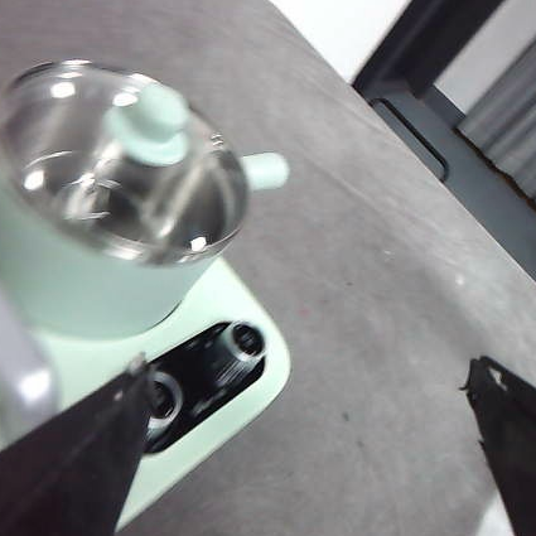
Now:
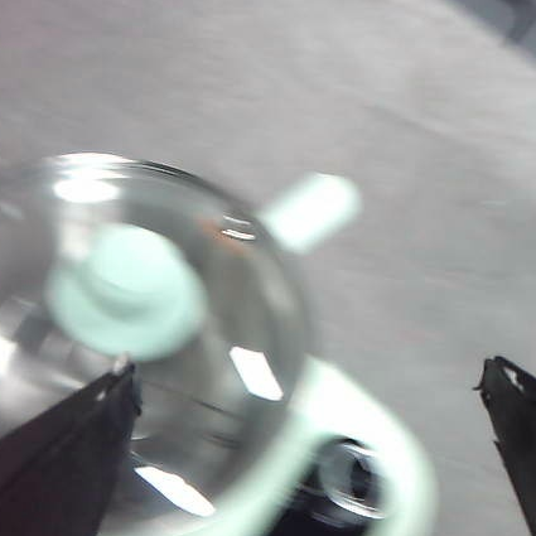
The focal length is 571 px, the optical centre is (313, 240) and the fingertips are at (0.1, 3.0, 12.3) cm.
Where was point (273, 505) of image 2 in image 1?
[176, 337]
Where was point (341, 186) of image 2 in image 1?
[283, 165]
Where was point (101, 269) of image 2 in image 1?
[141, 105]
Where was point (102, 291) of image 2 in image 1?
[139, 114]
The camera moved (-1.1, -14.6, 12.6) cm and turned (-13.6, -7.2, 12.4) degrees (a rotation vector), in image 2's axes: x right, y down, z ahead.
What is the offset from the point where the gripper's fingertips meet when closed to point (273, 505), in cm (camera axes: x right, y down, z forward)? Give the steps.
Same point in image 1: (176, 337)
Lens distortion: small
Without the rotation = (176, 337) rotated by (13.6, 7.2, -12.4) degrees = (260, 219)
Parallax in y = 219 - 505 = -286 px
Pixels from centre = 219 - 240 = -21 px
Depth = (focal length · move down - pixels from centre · move ahead) / parallax = (571 · (-14.6) - (-21) · 12.6) / (-286) = (-8336.6 - (-264.6)) / (-286) = -8072 / (-286) = 28.2 cm
Right of the camera = (x - centre x) · depth / focal length = (273 - 313) · 28.2 / 571 = -2.0 cm
Down from the camera = (y - centre y) · depth / focal length = (505 - 240) · 28.2 / 571 = 13.1 cm
Offset = (right, down, depth) - fingertips = (-2.0, 13.1, 28.2) - (0.1, 3.0, 12.3) = (-2.1, 10.1, 15.9) cm
Would the fingertips close on that exact spot? no
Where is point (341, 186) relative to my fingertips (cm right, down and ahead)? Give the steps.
Same point in image 1: (283, 165)
Lens distortion: small
Without the rotation = (283, 165) rotated by (13.6, 7.2, -12.4) degrees = (323, 22)
Parallax in y = 22 - 186 = -164 px
Pixels from centre = 22 - 240 = -218 px
Depth = (focal length · move down - pixels from centre · move ahead) / parallax = (571 · (-14.6) - (-218) · 12.6) / (-164) = (-8336.6 - (-2746.8)) / (-164) = -5589.8 / (-164) = 34.1 cm
Right of the camera = (x - centre x) · depth / focal length = (341 - 313) · 34.1 / 571 = 1.7 cm
Down from the camera = (y - centre y) · depth / focal length = (186 - 240) · 34.1 / 571 = -3.2 cm
Offset = (right, down, depth) - fingertips = (1.7, -3.2, 34.1) - (0.1, 3.0, 12.3) = (1.6, -6.2, 21.8) cm
Would the fingertips close on that exact spot? no
